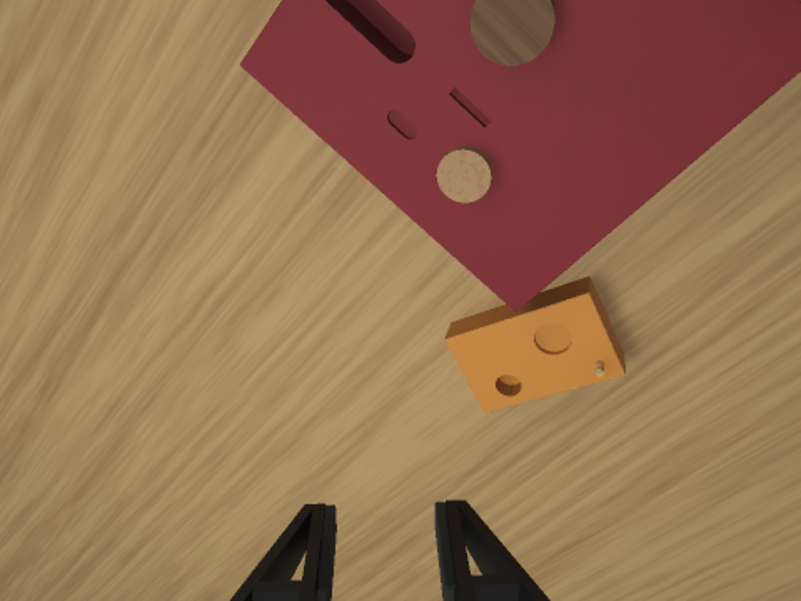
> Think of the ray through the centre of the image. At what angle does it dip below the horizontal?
58 deg
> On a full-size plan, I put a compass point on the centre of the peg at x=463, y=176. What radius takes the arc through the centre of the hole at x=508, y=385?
0.122 m
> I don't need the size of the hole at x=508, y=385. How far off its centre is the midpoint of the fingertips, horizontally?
0.143 m
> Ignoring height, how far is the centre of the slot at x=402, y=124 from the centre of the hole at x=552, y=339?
0.131 m
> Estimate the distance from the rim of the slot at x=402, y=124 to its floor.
0.003 m
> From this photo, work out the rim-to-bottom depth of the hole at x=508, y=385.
0.011 m
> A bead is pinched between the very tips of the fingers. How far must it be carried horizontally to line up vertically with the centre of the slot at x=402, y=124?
0.056 m
